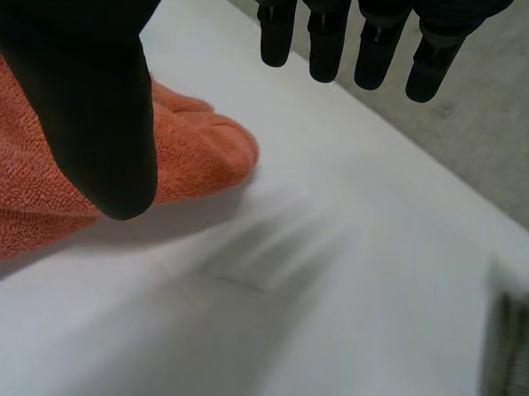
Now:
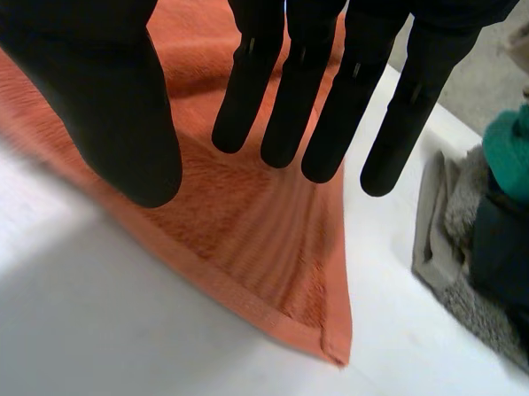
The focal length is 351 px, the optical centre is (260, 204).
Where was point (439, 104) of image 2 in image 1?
[507, 216]
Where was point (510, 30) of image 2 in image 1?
out of view
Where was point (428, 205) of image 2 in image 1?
[492, 362]
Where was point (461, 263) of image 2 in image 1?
out of view
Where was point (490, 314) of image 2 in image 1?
out of view
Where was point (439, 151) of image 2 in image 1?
[505, 291]
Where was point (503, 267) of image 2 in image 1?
out of view
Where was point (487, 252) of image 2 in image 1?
out of view
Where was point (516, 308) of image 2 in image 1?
out of view
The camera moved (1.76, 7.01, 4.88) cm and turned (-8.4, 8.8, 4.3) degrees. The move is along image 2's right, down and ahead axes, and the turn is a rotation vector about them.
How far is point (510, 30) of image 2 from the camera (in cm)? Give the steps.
In image 1: out of view, so can't triangulate
Depth ≈ 48.9 cm
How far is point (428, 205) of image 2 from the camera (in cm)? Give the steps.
In image 1: (492, 362)
Lens distortion: small
Without the rotation = (492, 362) rotated by (8.4, -8.8, -4.3) degrees = (420, 280)
Disparity in y = 280 − 205 = 75 px
Pixels from centre = 280 − 204 = 76 px
Depth = (focal length × move down − pixels from centre × move ahead) / disparity = (351 × 7.01 − 76 × 4.88) / 75 = (2460.51 − 370.88) / 75 = 2089.63 / 75 = 27.9 cm
